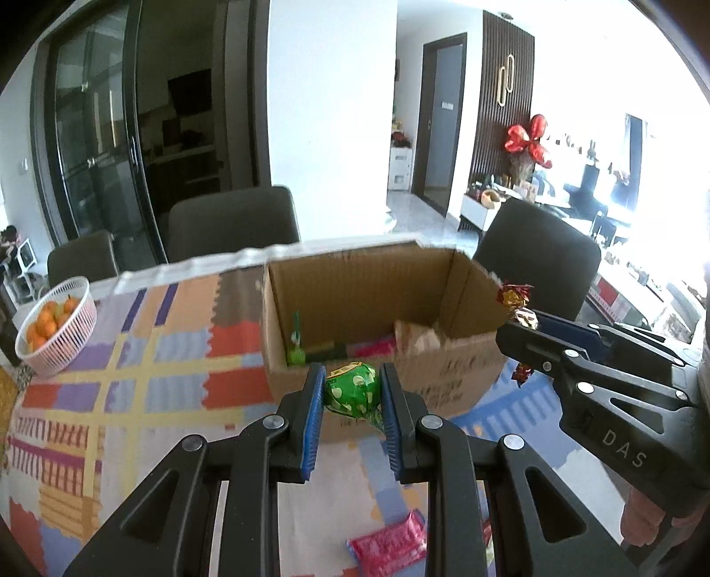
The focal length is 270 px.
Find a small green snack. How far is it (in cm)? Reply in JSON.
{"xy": [351, 385], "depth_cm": 10.6}
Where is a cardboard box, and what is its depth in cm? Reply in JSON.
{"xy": [349, 297], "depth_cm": 32.8}
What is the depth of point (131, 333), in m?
0.38
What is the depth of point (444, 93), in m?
2.43
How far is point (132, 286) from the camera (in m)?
0.49
